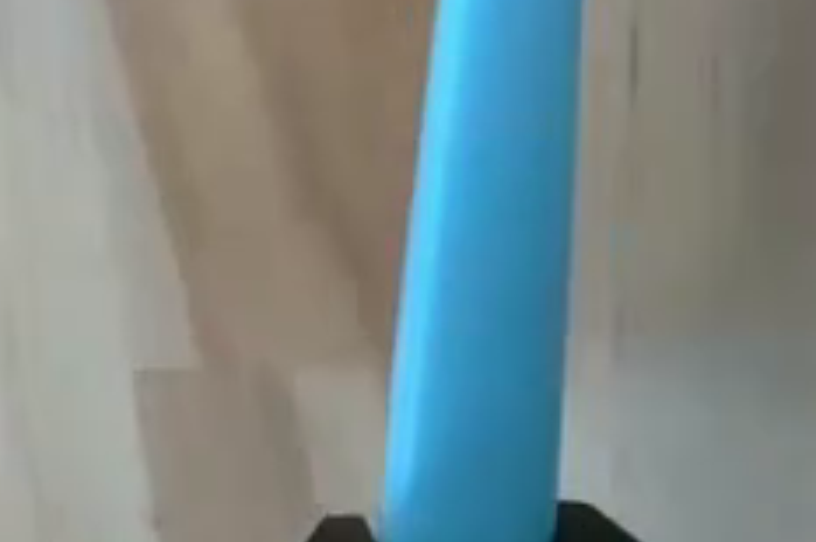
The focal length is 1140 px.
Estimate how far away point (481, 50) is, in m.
0.083
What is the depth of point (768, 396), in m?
0.121
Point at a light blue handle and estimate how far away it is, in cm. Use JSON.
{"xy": [478, 246], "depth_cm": 8.6}
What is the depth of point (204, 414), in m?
0.128
